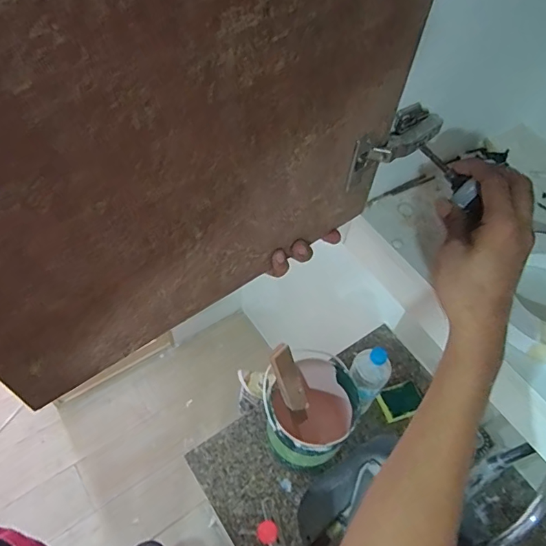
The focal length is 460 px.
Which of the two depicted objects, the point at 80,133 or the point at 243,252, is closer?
the point at 80,133

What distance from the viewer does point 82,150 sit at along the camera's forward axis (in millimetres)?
232

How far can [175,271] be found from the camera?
0.355 m

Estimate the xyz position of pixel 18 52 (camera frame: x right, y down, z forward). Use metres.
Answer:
(-0.100, -0.087, 0.184)

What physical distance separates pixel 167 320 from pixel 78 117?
214mm

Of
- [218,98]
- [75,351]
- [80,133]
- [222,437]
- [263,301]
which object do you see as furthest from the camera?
[263,301]

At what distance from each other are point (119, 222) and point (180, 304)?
12.9 cm

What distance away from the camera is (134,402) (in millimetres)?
1944

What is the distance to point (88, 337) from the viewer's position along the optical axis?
341 mm

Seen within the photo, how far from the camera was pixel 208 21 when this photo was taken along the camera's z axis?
0.227 meters

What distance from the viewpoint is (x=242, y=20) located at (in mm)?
239

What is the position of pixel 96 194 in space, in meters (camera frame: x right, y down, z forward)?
(-0.097, -0.043, 0.255)

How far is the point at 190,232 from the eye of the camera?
333 millimetres

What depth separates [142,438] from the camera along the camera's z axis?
6.102 ft

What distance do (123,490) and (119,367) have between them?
1.666ft

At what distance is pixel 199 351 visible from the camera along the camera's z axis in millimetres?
2042

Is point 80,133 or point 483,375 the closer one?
point 80,133

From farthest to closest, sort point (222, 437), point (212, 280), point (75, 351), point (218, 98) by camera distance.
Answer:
point (222, 437) > point (212, 280) > point (75, 351) > point (218, 98)

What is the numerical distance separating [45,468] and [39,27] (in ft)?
6.560

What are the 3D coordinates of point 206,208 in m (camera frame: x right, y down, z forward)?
(-0.047, -0.046, 0.327)

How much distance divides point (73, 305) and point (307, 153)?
20.3cm

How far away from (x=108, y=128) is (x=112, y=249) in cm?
8.6

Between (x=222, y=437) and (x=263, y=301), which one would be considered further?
(x=263, y=301)
